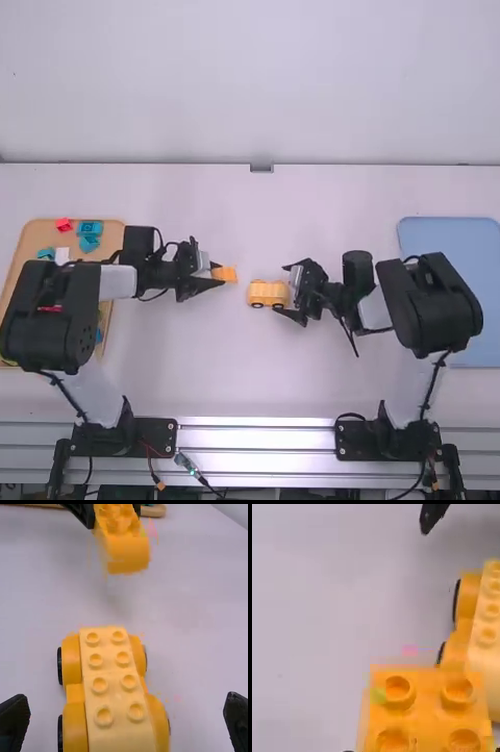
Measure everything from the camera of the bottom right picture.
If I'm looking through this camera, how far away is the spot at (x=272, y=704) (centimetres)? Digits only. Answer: 21.5
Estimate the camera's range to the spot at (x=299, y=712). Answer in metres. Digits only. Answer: 0.209
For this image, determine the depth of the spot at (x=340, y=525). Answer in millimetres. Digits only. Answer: 318
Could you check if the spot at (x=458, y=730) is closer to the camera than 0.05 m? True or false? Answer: false
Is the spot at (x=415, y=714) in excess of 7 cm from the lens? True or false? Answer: true
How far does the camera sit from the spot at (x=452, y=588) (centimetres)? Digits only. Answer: 25.4
